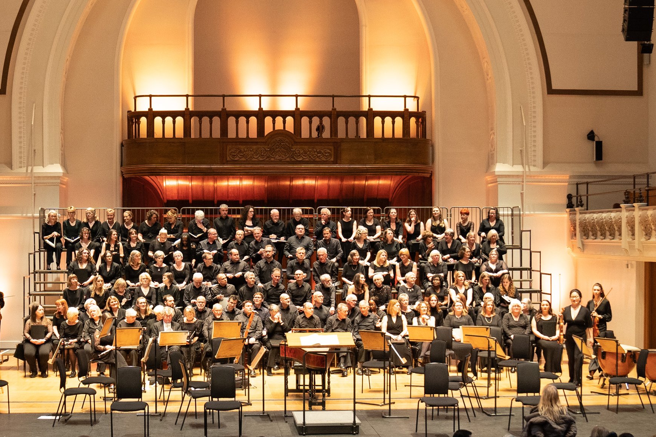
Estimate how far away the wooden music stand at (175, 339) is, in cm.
1084.4
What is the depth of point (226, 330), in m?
11.50
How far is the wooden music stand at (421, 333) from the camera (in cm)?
1146.1
